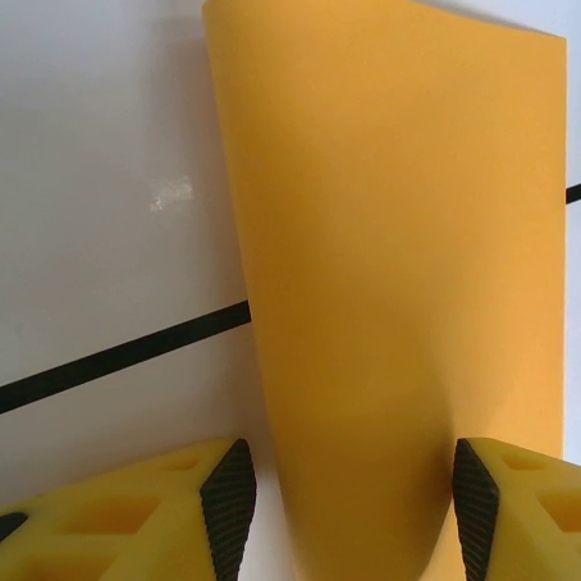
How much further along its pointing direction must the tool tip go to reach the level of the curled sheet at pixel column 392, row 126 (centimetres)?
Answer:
1.2 centimetres
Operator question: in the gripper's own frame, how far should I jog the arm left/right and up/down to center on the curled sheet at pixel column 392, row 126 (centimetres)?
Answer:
0.6 centimetres right, then 5.8 centimetres up
